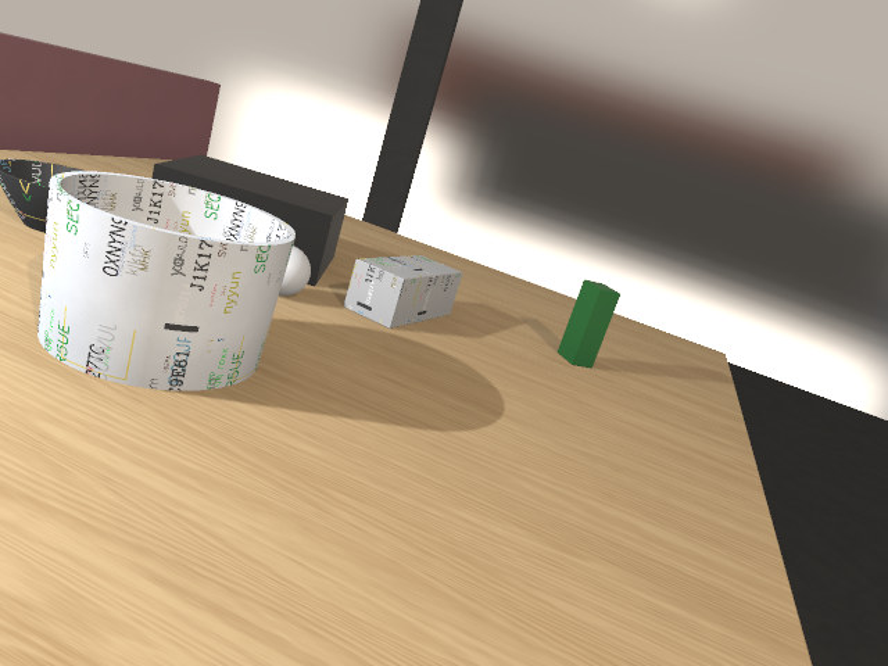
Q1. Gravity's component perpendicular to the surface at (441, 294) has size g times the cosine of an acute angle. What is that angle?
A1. 90 degrees.

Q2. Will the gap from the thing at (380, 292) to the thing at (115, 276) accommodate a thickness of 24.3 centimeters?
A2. Nope.

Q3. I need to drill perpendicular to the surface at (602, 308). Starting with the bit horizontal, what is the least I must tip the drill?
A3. 0 degrees.

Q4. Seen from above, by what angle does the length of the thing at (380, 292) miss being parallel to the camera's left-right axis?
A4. 61 degrees.

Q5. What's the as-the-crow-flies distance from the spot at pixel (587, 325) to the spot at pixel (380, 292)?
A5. 19.4 centimeters.

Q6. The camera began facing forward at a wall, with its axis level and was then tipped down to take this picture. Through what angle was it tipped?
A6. 17 degrees.

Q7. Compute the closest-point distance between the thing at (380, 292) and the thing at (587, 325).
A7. 11.1 centimeters.

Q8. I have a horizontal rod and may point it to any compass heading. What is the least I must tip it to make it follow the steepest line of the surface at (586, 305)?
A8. 89 degrees.

